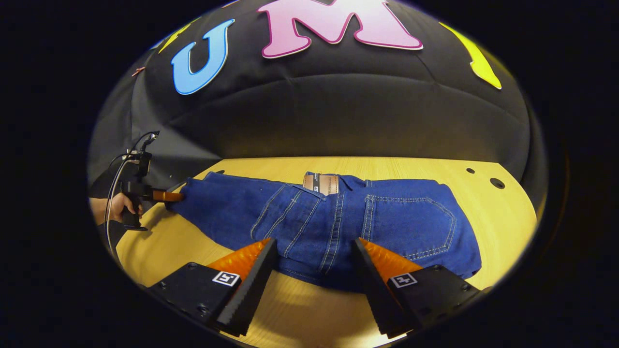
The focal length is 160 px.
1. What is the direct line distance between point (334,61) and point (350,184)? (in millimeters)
312 mm.
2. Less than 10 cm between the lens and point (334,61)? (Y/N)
N.
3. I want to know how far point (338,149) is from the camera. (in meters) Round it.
0.45 m.
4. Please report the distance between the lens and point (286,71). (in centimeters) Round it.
30 cm.
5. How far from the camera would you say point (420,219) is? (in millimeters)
161 mm.
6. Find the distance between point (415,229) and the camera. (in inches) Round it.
6 in.
